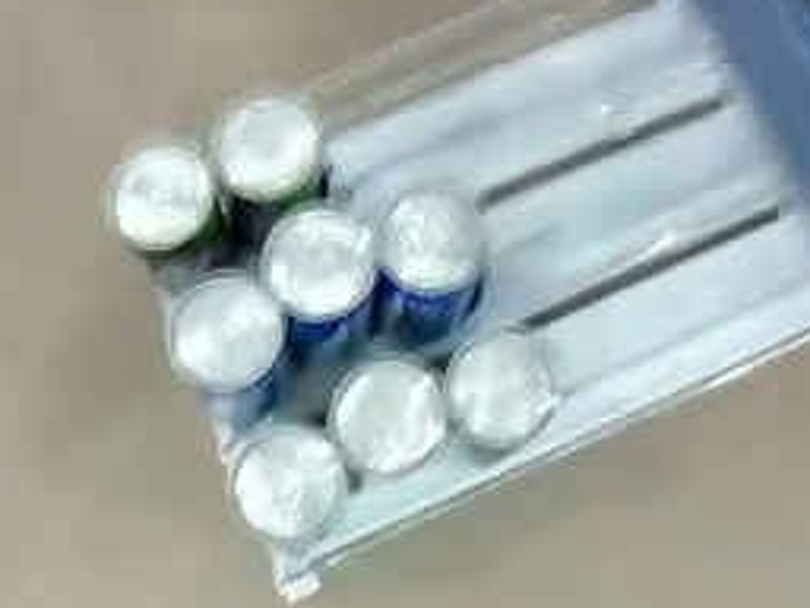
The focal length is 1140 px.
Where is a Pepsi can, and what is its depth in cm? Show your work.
Location: (431, 235)
Opposite edges: (379, 269), (484, 272)
Size in the image = sqrt((484 - 379)**2 + (272 - 269)**2) = 105 px
Physical size ~ 4.7 cm
Depth = focal length * physical size / size in the image = 1140 * 4.7 / 105 = 51.0 cm
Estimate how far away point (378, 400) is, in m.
0.494
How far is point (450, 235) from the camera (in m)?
0.500
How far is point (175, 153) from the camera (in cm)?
52.8
